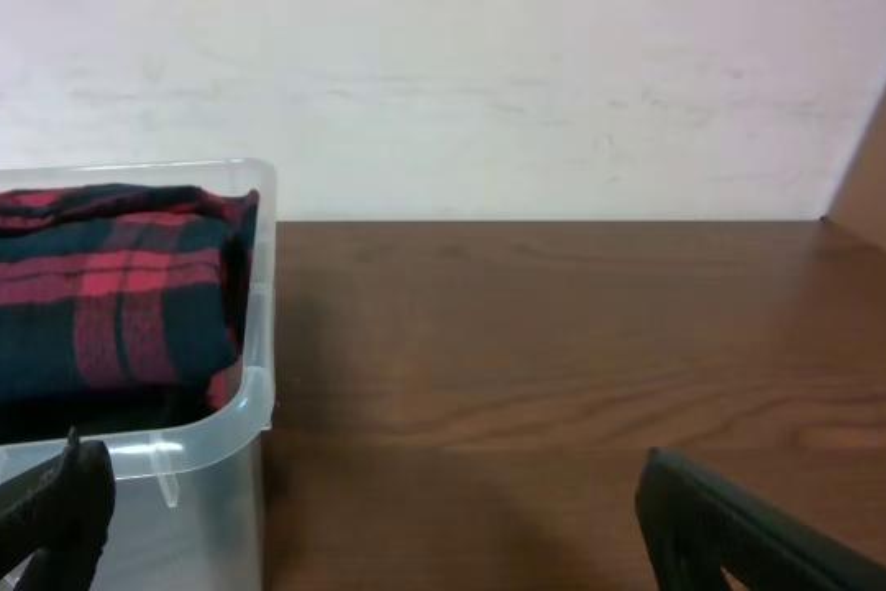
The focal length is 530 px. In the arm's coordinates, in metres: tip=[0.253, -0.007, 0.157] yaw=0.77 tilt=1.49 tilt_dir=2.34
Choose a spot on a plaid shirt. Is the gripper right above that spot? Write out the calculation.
Plaid shirt: pixel (38, 294)
Where the gripper would land: below the image
Offset right in the image ~ -0.115 m
Offset up in the image ~ 0.089 m
Image right, in the arm's axes = (cos(yaw), sin(yaw)) = (cos(0.77), sin(0.77)) = (0.718, 0.696)
Image up, in the arm's axes = (-sin(yaw), cos(yaw)) = (-0.696, 0.718)
Move = offset right * image right + offset up * image up = -0.115 * (0.718, 0.696) + 0.089 * (-0.696, 0.718) = (-0.145, -0.016) m
Target = tip + move = (0.253, -0.007) + (-0.145, -0.016) = (0.108, -0.023) m
Length of the move = sqrt((-0.145)**2 + (-0.016)**2) = 0.146 m
Lined up (within 0.02 m)? 0.146 >= 0.02, so no
